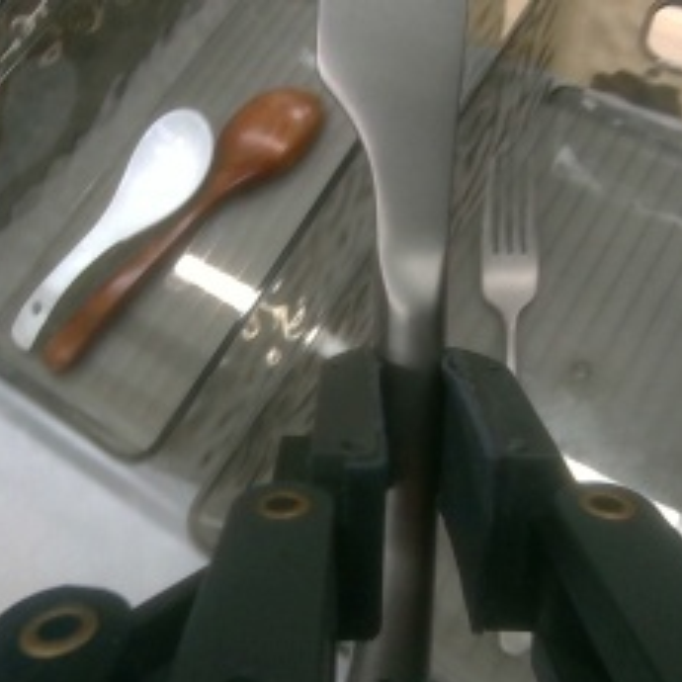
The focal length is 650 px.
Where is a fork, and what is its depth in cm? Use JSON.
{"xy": [508, 244], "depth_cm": 28.2}
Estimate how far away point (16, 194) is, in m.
0.325
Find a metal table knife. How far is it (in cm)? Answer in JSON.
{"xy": [389, 40], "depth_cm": 8.6}
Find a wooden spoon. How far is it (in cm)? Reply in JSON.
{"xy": [268, 137], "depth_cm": 30.5}
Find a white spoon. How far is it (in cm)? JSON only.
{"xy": [167, 170], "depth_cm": 30.3}
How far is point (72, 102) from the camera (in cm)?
32.5
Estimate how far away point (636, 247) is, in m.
0.278
